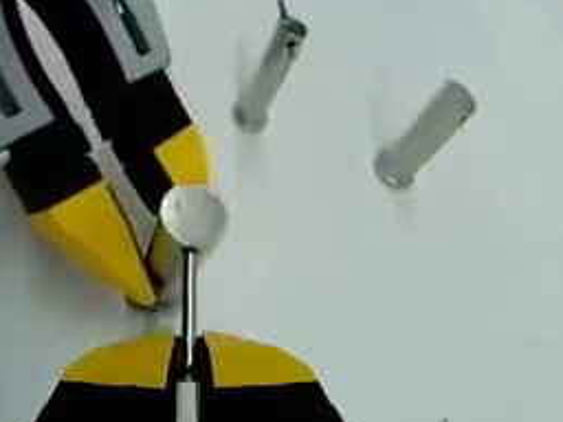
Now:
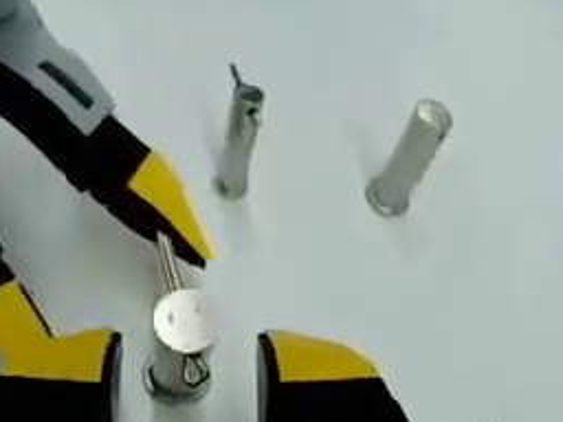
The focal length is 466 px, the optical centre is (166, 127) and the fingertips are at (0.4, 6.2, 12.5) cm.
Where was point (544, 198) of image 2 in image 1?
[536, 218]
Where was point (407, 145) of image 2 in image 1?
[425, 123]
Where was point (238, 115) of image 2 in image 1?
[277, 45]
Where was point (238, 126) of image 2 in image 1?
[274, 55]
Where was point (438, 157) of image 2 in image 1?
[452, 142]
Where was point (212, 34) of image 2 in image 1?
out of view
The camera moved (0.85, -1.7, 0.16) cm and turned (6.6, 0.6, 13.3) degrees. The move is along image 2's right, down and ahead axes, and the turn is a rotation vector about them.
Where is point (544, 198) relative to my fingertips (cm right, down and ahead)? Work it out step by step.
Match in image 1: (536, 218)
Lens distortion: too large to triangulate
Depth by eye ≈ 22.5 cm
Right of the camera ≈ 24.5 cm
Down from the camera ≈ 4.7 cm
From the fingertips = (right, down, depth) − fingertips = (24.5, 4.7, 22.5) − (0.4, 6.2, 12.5) = (24.1, -1.5, 10.0) cm
Would the fingertips close on that exact spot? no
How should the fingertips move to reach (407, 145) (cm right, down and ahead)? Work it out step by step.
Match in image 1: (425, 123)
Lens distortion: too large to triangulate
Depth by eye ≈ 19.6 cm
Right of the camera ≈ 11.2 cm
Down from the camera ≈ 0.9 cm
From the fingertips = (right, down, depth) − fingertips = (11.2, 0.9, 19.6) − (0.4, 6.2, 12.5) = (10.8, -5.3, 7.1) cm
Would the fingertips close on that exact spot? no
